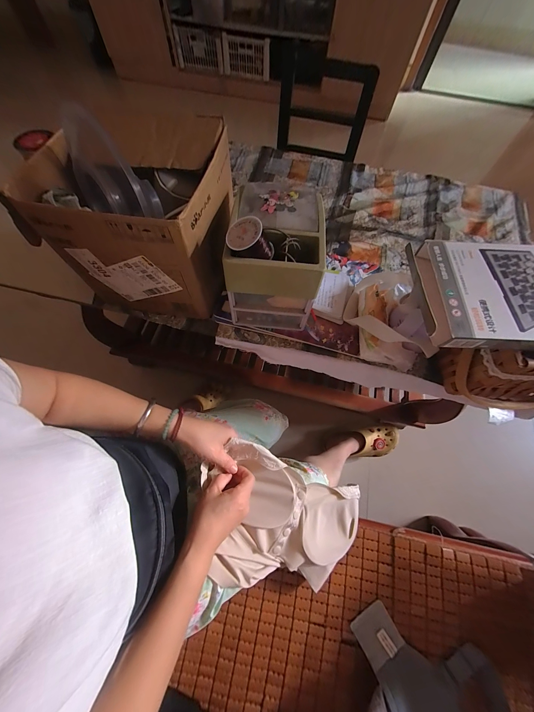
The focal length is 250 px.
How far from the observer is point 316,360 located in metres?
0.453

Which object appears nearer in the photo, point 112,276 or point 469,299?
point 469,299

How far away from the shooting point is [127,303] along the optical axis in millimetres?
447

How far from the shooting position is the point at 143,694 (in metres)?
0.247

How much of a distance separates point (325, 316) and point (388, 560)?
47.8 cm

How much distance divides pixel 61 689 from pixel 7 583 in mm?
82

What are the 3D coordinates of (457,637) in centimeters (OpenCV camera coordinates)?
(33.0, 48.7, 42.5)

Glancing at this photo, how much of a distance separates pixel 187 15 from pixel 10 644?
256.7 cm

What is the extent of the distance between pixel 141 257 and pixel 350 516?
54.9 centimetres

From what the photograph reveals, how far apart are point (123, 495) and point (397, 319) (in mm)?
463

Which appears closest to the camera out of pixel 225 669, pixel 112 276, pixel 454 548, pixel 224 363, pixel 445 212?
pixel 112 276

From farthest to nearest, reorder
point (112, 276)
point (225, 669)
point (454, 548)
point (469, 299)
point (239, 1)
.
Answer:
point (239, 1) > point (454, 548) > point (225, 669) > point (112, 276) > point (469, 299)

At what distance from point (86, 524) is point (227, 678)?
16.85 inches

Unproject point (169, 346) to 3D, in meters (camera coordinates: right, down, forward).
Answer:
(-0.336, -0.033, 0.846)

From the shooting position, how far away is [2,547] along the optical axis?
186 millimetres

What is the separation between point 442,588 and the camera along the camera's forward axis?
44.9 cm

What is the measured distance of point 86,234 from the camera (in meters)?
0.302

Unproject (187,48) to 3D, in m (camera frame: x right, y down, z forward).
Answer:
(-0.519, -2.017, 1.610)

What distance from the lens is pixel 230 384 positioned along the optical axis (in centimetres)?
85.4

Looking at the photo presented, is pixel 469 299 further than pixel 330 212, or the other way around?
pixel 330 212

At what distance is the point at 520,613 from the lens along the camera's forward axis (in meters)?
0.431

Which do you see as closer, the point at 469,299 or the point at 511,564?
the point at 469,299

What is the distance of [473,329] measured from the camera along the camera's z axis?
0.931ft
